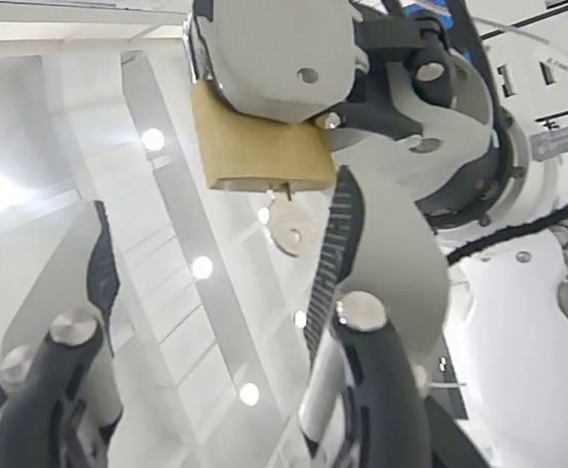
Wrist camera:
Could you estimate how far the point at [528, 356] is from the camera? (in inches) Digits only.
16.0
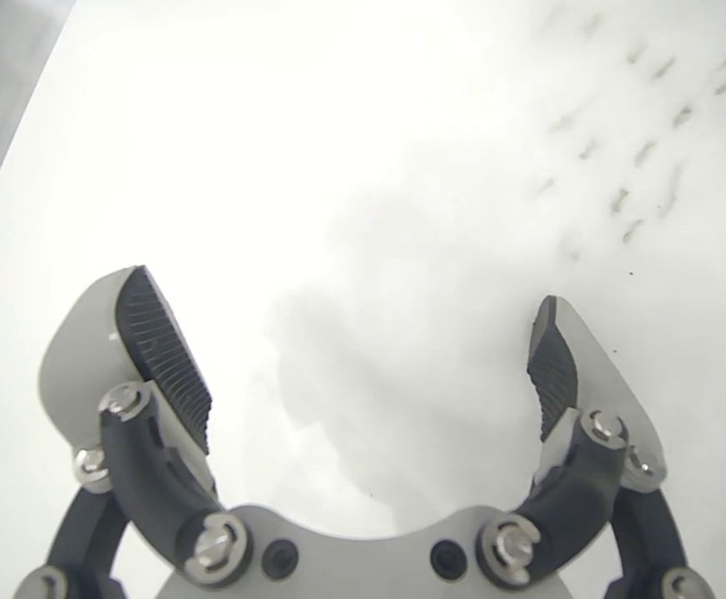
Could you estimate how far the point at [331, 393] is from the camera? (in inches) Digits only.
6.3
